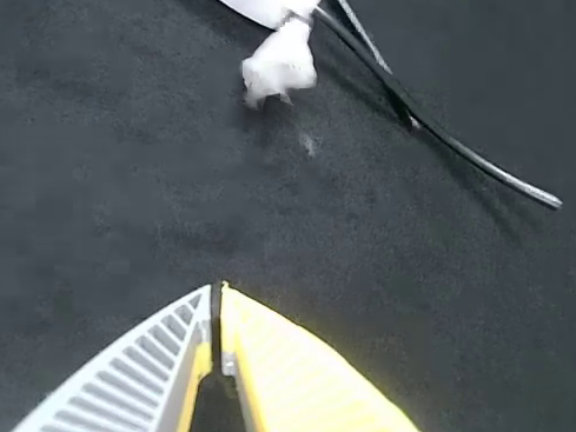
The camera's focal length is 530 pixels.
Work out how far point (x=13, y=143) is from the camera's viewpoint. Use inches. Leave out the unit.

6.2

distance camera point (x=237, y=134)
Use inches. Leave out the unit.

7.6

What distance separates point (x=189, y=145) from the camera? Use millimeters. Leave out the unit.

183

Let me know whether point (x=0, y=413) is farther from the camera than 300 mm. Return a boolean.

False

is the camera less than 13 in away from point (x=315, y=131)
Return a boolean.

True

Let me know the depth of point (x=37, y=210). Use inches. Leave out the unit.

6.1

